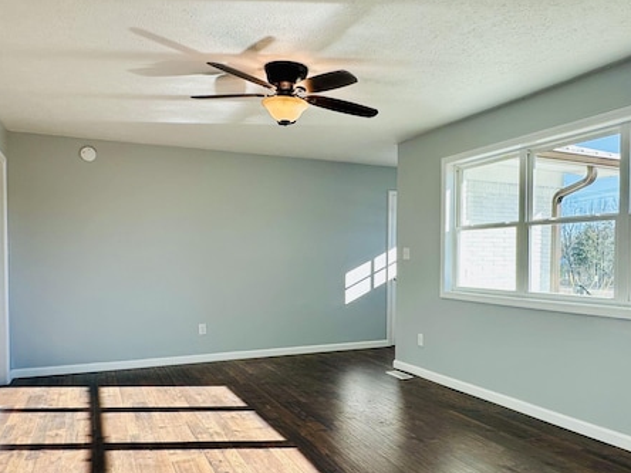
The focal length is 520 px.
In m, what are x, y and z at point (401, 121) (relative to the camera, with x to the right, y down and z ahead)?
(0.77, -1.01, 4.62)

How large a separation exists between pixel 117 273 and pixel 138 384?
1.27 meters

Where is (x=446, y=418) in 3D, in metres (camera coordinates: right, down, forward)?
(0.96, 1.34, 3.65)

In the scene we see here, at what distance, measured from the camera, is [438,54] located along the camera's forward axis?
3129 mm

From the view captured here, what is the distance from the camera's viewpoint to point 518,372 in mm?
3795

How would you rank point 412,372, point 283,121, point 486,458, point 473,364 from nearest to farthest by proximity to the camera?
point 486,458 < point 283,121 < point 473,364 < point 412,372

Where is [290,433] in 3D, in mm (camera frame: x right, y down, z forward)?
(-163, 1324, 3425)

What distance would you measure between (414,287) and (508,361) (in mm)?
1437

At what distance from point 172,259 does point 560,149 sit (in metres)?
4.03

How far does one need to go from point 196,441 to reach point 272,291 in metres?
2.93

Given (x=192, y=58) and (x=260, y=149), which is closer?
(x=192, y=58)

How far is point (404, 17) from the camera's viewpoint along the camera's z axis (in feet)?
8.79

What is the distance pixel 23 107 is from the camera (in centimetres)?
450

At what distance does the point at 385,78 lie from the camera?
3569mm

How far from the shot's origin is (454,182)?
4.76 metres

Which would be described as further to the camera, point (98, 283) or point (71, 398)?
point (98, 283)

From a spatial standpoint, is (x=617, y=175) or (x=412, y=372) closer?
(x=617, y=175)

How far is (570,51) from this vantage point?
9.81 feet

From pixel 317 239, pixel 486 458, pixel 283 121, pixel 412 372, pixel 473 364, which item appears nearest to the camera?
pixel 486 458

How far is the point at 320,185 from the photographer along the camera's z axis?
646 centimetres

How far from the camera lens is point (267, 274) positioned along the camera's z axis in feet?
20.3

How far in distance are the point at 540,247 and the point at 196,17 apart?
9.13 ft

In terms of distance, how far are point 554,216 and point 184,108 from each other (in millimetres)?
3023
